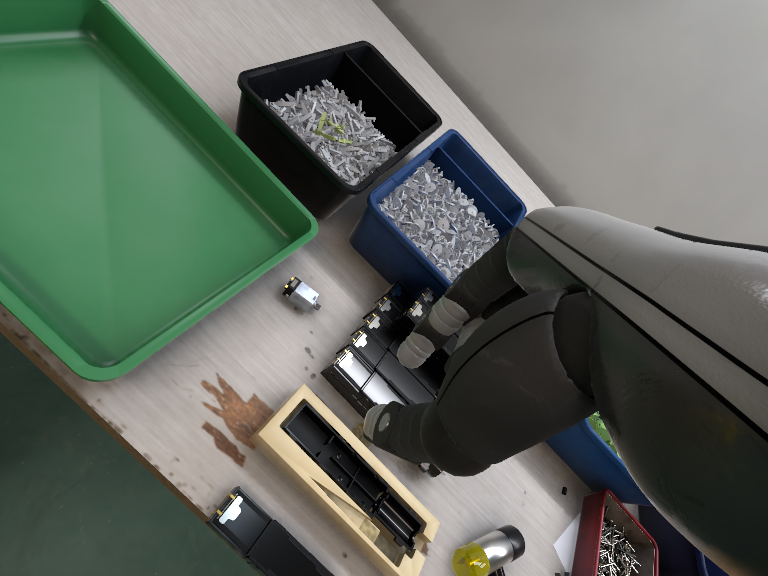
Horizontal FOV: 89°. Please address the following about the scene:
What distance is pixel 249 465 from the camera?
0.252 metres

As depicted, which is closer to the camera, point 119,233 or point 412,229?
point 119,233

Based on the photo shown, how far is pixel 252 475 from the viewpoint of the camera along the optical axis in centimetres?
25.0

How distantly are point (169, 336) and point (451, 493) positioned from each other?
0.252 metres

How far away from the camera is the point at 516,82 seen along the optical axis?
699mm

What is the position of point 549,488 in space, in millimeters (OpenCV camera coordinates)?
(167, 202, 393)

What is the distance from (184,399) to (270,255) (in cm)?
13.2

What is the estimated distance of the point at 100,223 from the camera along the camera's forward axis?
0.266 meters

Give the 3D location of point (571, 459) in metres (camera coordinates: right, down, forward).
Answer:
(0.197, 0.180, 0.408)

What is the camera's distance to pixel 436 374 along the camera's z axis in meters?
0.343

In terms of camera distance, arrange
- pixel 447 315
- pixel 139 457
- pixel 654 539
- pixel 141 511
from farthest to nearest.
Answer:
pixel 141 511
pixel 654 539
pixel 139 457
pixel 447 315

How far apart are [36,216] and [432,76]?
2.110 feet

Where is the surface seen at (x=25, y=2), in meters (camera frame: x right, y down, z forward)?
(-0.260, -0.207, 0.282)

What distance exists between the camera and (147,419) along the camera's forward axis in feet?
0.764

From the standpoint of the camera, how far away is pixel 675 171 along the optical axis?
65.6 centimetres

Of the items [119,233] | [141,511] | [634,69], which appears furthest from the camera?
[141,511]

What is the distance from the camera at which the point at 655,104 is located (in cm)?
62.2

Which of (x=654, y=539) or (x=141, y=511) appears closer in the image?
(x=654, y=539)

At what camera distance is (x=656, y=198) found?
690 millimetres

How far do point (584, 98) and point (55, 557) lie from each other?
4.008 feet

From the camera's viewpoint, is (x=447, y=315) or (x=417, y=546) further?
(x=417, y=546)

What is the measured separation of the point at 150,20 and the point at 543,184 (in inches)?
26.44

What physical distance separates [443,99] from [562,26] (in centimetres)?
21.2
